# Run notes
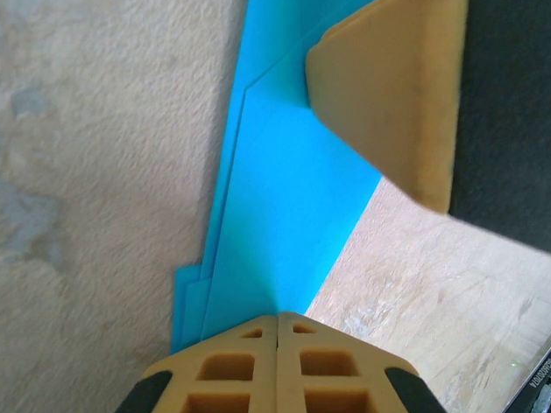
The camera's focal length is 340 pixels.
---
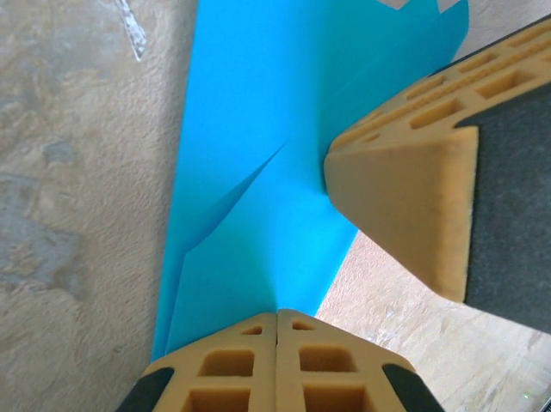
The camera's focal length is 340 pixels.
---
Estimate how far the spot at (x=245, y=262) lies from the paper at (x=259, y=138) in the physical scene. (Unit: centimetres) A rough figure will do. It comes to 3 centimetres.
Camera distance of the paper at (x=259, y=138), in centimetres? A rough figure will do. Around 7 centimetres.
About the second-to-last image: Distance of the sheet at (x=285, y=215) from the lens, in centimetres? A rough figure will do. 8 centimetres from the camera.
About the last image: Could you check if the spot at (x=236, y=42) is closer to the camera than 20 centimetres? Yes.
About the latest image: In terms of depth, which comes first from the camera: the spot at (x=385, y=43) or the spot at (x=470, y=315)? Closer: the spot at (x=385, y=43)
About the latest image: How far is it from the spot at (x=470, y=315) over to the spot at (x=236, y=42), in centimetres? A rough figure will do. Looks like 17 centimetres.
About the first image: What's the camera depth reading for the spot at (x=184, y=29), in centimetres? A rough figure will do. 6 centimetres or so.
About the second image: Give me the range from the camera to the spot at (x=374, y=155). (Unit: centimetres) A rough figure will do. About 7 centimetres.
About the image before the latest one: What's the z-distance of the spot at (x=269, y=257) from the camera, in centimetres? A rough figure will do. It's roughly 8 centimetres from the lens.
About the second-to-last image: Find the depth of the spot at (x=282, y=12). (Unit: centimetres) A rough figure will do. 7 centimetres, roughly.
